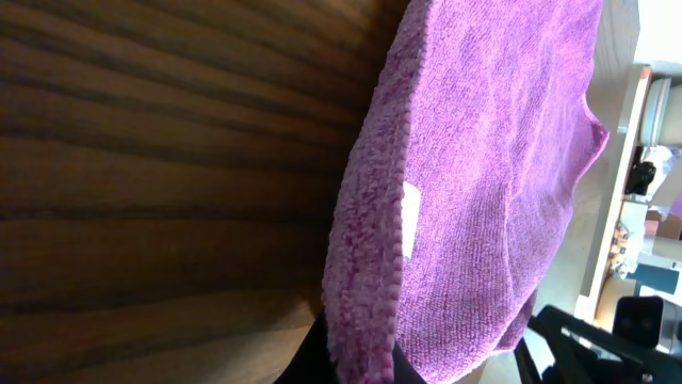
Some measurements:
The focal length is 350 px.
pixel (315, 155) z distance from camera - 10 centimetres.
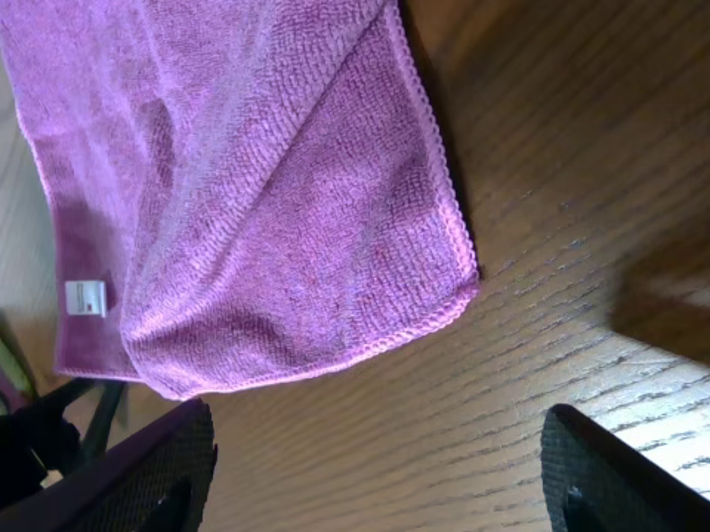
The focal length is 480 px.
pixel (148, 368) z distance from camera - 20 centimetres.
